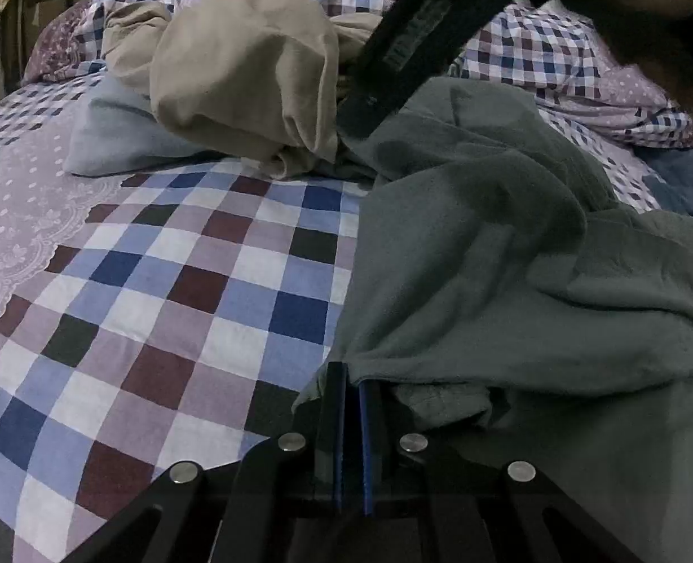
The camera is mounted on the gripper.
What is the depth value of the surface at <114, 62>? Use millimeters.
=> 171 millimeters.
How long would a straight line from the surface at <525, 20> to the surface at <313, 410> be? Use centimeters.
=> 80.1 centimeters.
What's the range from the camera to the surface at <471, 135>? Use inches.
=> 6.9 inches.
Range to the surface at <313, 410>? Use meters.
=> 0.091 meters.
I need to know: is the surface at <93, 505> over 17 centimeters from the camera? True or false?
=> False.
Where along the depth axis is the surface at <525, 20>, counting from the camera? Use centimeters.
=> 49.6 centimeters.
